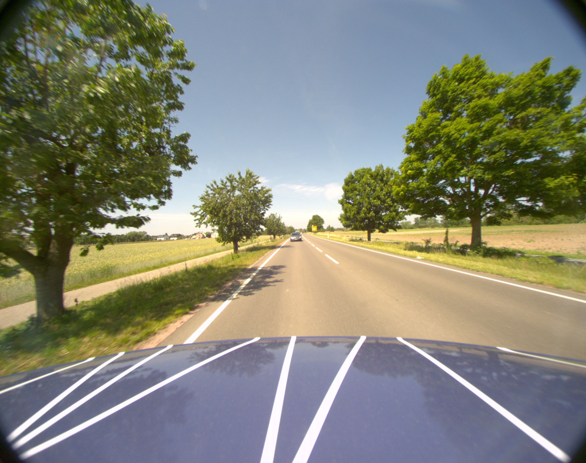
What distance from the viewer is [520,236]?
31.4 meters

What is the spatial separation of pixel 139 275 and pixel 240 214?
8576mm

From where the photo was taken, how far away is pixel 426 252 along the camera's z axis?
1275cm

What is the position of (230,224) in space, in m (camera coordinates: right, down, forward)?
(-5.69, -0.84, 18.47)

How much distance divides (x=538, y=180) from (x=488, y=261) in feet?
13.6

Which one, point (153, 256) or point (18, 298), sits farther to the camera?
point (153, 256)

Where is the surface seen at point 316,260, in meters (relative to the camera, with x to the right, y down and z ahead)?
(1.25, 1.49, 11.51)

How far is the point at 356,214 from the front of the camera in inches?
972

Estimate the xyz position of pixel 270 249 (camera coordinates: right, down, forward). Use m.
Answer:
(-2.33, 1.56, 20.21)

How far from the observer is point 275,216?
2158 inches

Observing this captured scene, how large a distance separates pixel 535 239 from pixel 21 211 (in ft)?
136

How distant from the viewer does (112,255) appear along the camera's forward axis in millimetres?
22038

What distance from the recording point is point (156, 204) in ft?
18.0

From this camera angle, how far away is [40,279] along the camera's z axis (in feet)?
14.7

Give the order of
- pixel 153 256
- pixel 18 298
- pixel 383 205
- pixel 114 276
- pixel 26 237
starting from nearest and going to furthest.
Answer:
pixel 26 237, pixel 18 298, pixel 114 276, pixel 153 256, pixel 383 205

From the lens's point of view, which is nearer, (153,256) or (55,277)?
(55,277)

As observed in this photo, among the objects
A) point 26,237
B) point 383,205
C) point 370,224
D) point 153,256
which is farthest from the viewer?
point 383,205

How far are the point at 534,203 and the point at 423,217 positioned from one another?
17.1 ft

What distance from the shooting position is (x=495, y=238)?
29149 millimetres

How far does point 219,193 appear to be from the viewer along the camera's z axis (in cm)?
2035

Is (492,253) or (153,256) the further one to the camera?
(153,256)

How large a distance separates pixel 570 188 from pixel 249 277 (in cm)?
1333

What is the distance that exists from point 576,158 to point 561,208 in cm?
220
